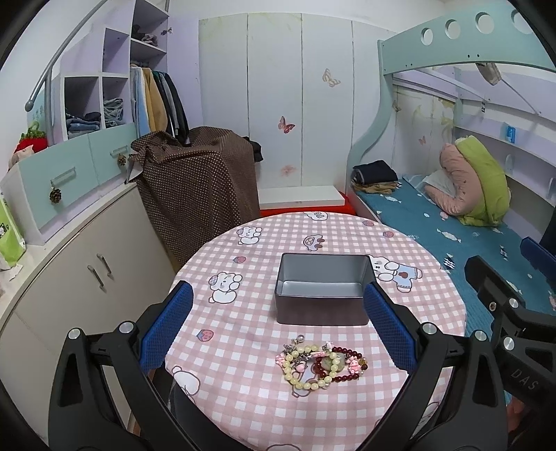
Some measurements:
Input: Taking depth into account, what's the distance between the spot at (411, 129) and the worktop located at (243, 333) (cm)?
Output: That's roughly 191.0 centimetres.
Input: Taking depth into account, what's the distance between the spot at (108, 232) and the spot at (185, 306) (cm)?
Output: That's roughly 81.7 centimetres.
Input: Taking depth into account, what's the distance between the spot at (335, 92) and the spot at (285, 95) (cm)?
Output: That's roughly 37.6 centimetres.
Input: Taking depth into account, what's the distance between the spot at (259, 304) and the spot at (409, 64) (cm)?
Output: That's roughly 149.3 centimetres.
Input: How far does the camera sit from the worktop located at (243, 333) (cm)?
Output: The depth is 28.4 centimetres.
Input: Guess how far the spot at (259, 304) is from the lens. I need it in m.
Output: Its depth is about 0.334 metres.
